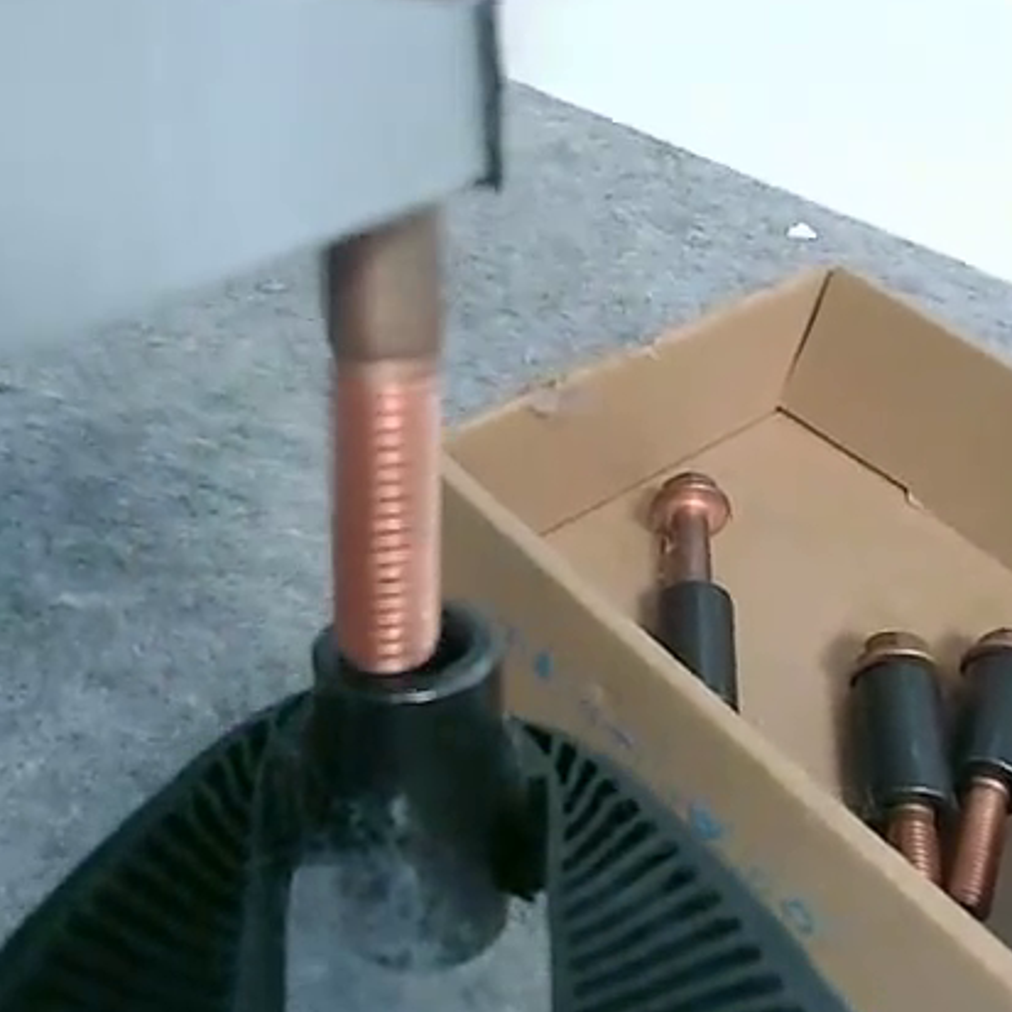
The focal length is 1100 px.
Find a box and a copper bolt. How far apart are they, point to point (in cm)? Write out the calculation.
Box: at (915, 488), depth ≈ 31.6 cm
Copper bolt: at (692, 508), depth ≈ 28.2 cm
Difference across the image ≈ 7.0 cm
Depth difference = 31.6 - 28.2 = 3.4 cm
Straight-line distance = √(difference across the image² + depth difference²) = √(7.0² + 3.4²) = 7.8 cm
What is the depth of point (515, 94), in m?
0.501
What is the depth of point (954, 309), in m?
0.402
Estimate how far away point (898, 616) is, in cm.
28.3
